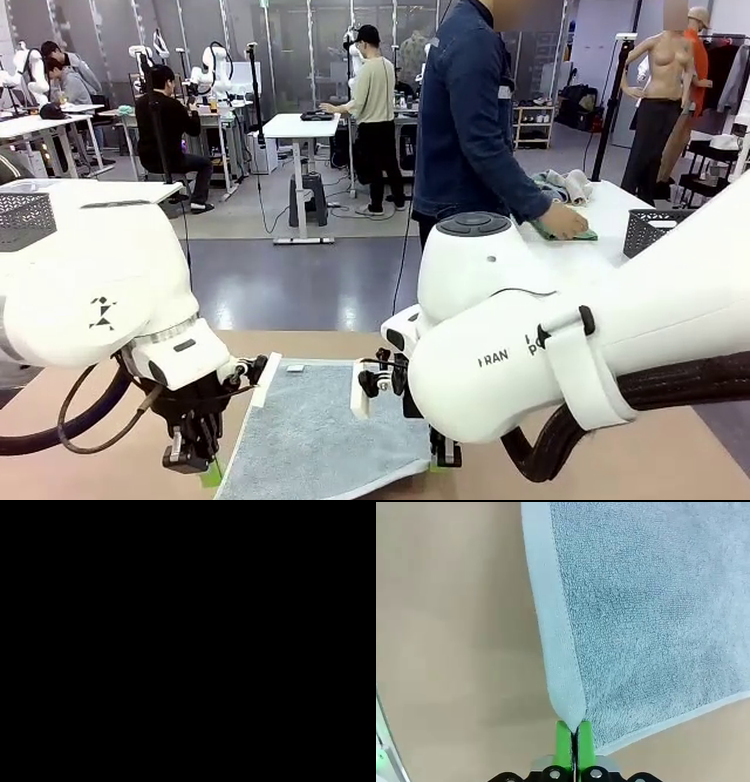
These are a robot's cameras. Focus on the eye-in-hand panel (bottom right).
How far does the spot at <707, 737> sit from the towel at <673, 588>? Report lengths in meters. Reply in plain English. In the real scene, the towel at <673, 588> and the spot at <707, 737> are separated by 0.177 meters, point to point.
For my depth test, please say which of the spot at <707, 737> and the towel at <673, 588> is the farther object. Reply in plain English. Ranking the spot at <707, 737> and the towel at <673, 588> by depth, the farther comes out as the spot at <707, 737>.
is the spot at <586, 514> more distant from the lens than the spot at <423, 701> no
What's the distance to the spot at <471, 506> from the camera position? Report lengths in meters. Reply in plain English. The distance between the lens and the spot at <471, 506> is 0.174 meters.
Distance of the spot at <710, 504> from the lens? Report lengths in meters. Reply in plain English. Relative to the camera, the spot at <710, 504> sits at a depth of 0.157 meters.
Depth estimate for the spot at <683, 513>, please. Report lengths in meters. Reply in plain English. The spot at <683, 513> has a depth from the camera of 0.158 meters.
